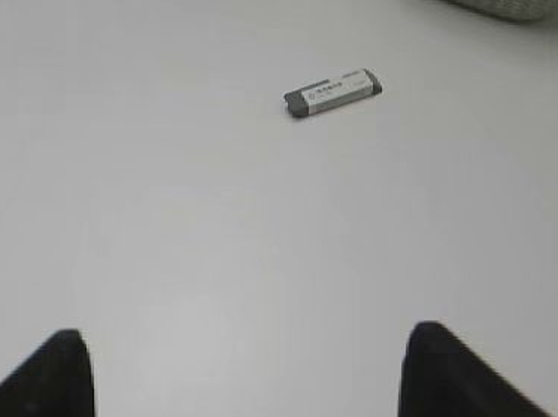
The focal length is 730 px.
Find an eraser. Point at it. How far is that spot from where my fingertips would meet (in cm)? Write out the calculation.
Where the fingertips would meet: pixel (252, 383), depth ~ 12.1 cm
Eraser: pixel (357, 85), depth ~ 45.3 cm
Ahead = object depth - fingertip depth = 45.3 - 12.1 = 33.2 cm
Right of the fingertips ~ 6.2 cm
Down from the fingertips ~ -11.5 cm
Total distance = sqrt(ahead**2 + right**2 + down**2) = sqrt(33.2**2 + 6.2**2 + (-11.5)**2) = 35.7 cm
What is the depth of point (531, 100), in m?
0.46
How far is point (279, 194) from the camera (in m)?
0.42
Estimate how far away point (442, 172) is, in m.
0.43
